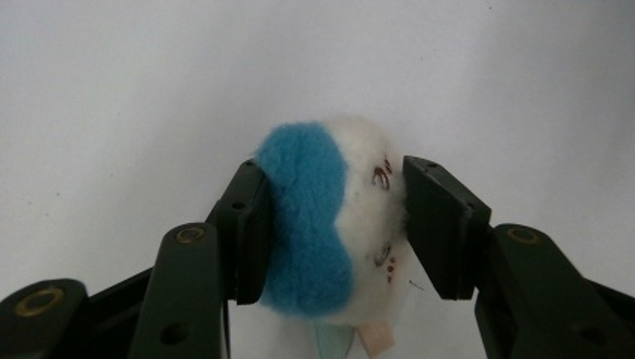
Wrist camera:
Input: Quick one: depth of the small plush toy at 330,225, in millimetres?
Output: ~68 mm
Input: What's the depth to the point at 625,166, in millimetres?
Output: ~128 mm
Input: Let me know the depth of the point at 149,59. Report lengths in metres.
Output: ~0.125 m
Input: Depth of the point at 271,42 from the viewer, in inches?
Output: ~5.1 in
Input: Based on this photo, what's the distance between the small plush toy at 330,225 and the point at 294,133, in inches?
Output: ~0.9 in
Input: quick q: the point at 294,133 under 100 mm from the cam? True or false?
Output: True
